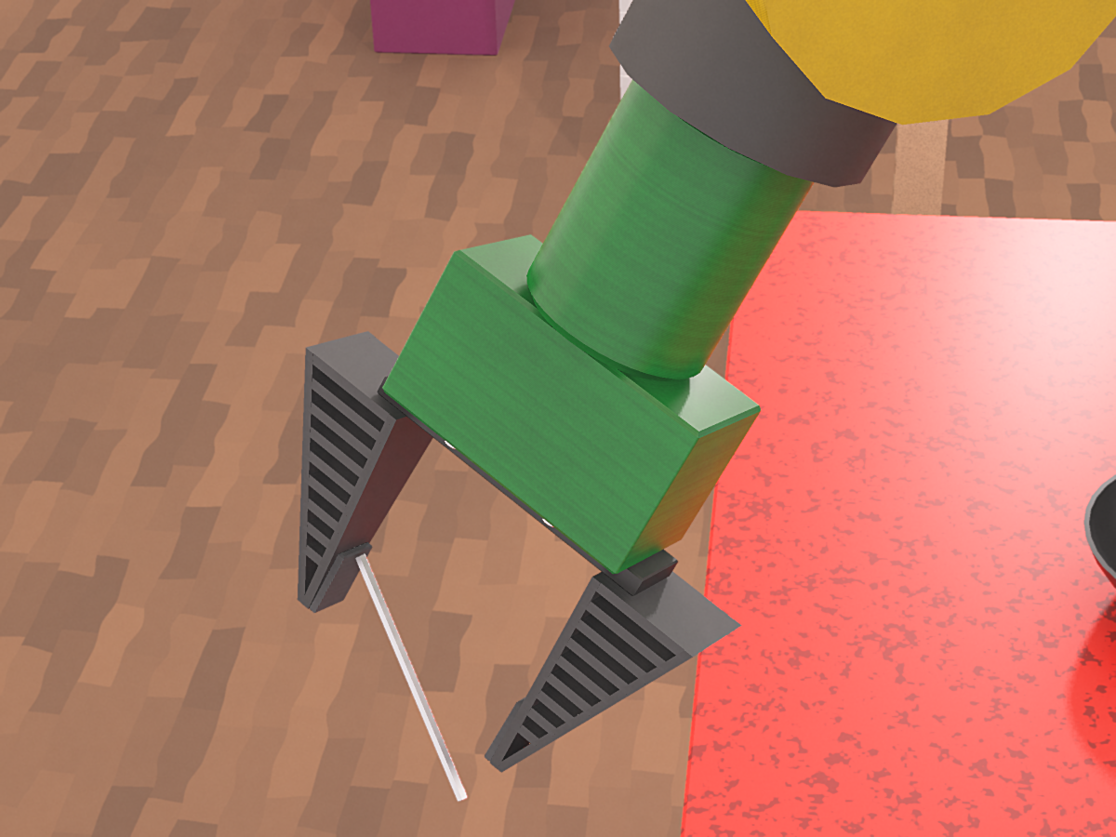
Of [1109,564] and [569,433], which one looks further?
[1109,564]

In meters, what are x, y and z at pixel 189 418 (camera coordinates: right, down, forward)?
(-0.479, -0.001, 2.849)

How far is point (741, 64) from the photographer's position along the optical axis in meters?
0.498

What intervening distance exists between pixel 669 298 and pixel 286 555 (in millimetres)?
2110

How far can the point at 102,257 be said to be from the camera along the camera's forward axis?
319.8 cm

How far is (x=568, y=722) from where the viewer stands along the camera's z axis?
580mm

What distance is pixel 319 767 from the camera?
7.563 ft

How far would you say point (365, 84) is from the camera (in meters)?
3.647

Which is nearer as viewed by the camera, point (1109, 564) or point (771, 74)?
point (771, 74)

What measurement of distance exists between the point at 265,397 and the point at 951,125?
124.4 centimetres

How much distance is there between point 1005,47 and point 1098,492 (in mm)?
777

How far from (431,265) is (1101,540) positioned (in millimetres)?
2018

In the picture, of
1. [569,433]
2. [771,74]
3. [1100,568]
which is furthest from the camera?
[1100,568]

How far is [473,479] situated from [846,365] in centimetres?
134.3

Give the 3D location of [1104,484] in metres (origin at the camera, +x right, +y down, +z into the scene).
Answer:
(0.307, 0.037, 1.232)

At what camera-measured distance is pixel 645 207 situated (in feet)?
1.723

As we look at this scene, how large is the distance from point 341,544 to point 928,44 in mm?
223

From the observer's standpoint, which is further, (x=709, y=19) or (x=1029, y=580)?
(x=1029, y=580)

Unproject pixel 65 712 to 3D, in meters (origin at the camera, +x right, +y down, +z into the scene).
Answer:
(-0.536, 0.320, 2.387)

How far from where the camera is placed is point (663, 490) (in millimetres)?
543

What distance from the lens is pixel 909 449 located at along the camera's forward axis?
4.381 ft

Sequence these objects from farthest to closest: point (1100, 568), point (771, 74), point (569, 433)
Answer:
point (1100, 568)
point (569, 433)
point (771, 74)

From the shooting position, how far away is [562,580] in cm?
255.2
